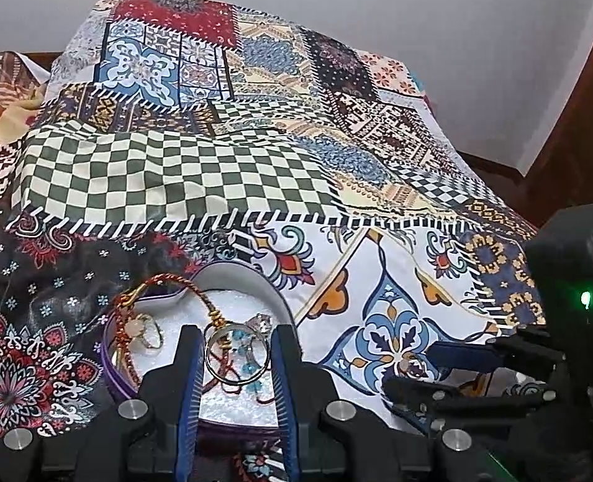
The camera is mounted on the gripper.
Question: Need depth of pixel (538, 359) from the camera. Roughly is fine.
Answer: 18 centimeters, roughly.

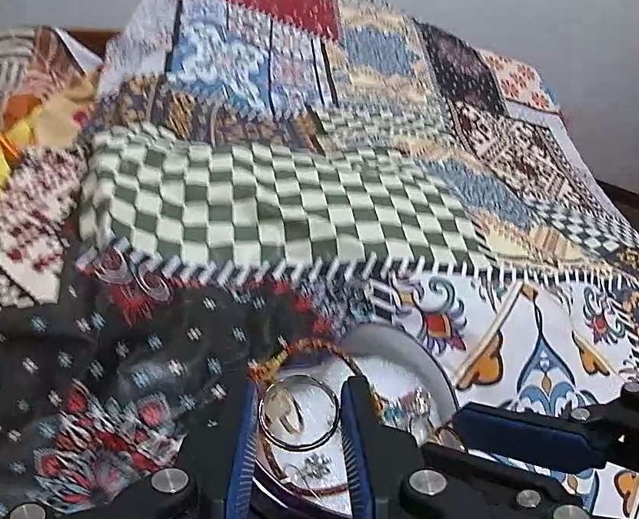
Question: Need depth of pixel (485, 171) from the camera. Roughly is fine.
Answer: 46 centimeters, roughly.

